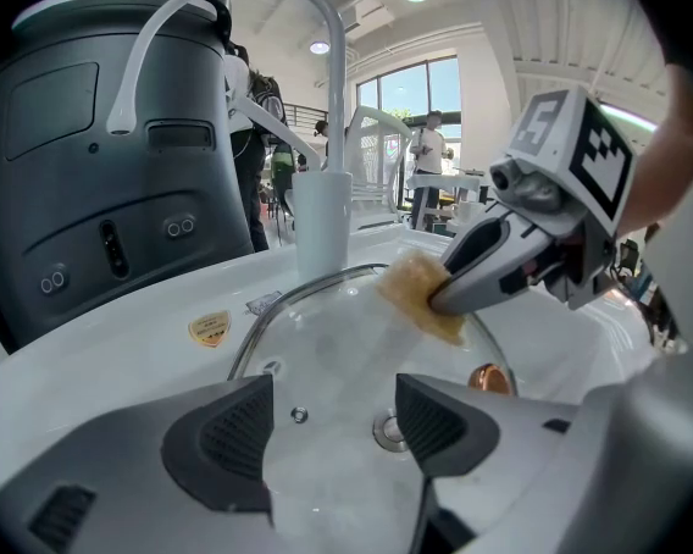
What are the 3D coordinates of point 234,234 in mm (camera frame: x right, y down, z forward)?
(-237, -91, 347)

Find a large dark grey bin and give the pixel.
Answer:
[90,154]

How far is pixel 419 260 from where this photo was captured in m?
0.144

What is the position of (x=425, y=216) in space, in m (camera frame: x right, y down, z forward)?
(0.779, -0.599, 1.699)

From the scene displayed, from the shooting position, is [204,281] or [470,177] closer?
[204,281]

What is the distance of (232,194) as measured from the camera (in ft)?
1.074

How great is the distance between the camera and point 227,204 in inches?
12.54

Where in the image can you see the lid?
[322,336]

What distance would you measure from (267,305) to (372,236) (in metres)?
0.222

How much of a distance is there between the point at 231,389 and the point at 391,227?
363 millimetres

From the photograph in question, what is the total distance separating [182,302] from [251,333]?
0.097 metres

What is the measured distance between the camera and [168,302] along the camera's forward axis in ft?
0.433

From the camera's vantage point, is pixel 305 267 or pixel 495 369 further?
pixel 305 267

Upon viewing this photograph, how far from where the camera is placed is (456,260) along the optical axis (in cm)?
15.8

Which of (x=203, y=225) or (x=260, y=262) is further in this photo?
(x=203, y=225)

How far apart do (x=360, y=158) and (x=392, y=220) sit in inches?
15.55

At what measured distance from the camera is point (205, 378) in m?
0.093

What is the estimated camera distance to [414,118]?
12.959 ft

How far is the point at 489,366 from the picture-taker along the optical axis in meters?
0.095
